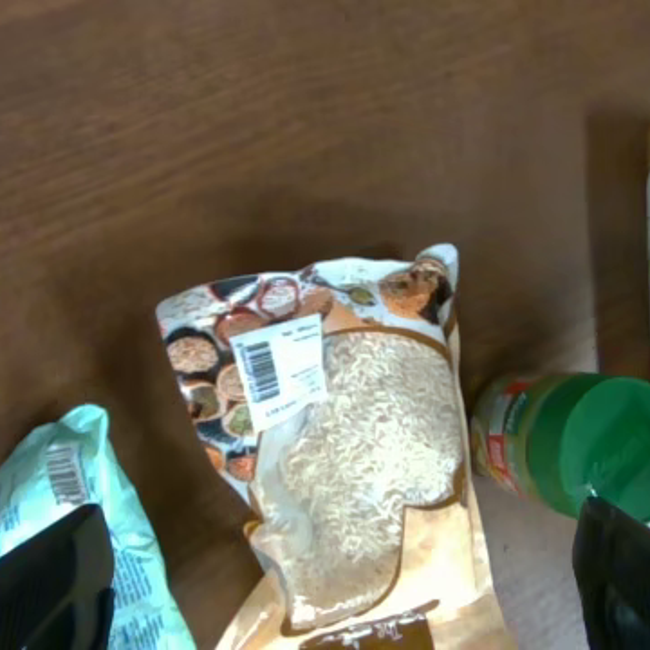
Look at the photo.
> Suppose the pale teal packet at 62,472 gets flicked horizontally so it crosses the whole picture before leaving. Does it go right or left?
Right
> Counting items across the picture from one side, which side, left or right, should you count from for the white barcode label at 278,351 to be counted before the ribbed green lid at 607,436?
Left
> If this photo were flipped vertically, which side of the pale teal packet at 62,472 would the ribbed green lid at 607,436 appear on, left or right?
Right
